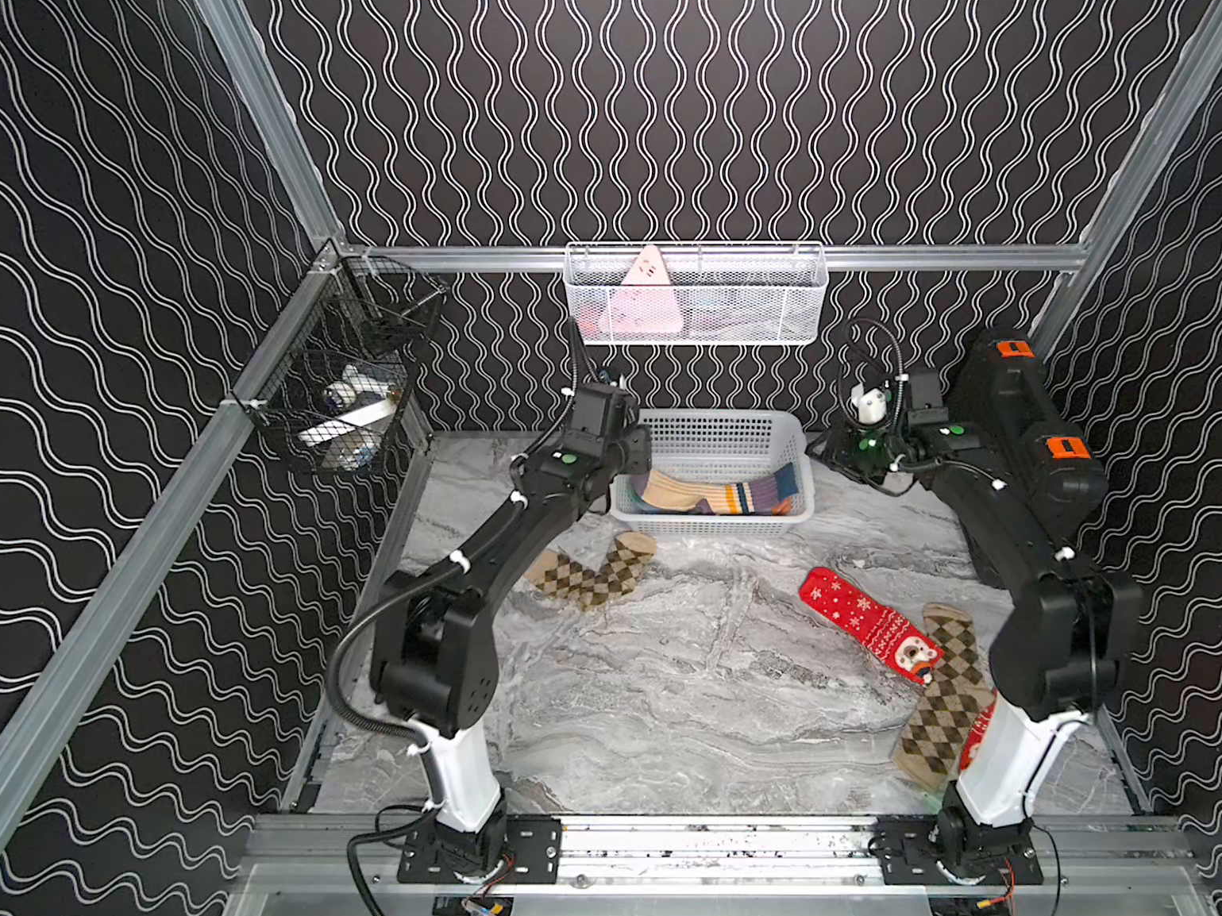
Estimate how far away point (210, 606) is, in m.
0.700
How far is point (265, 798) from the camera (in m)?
0.800
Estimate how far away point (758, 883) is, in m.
0.751
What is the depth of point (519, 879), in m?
0.736
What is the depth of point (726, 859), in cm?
76.3
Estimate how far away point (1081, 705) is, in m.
0.540
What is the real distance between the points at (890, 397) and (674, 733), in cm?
55.0
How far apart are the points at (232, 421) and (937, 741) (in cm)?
100.8
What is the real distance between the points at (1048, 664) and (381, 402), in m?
0.804
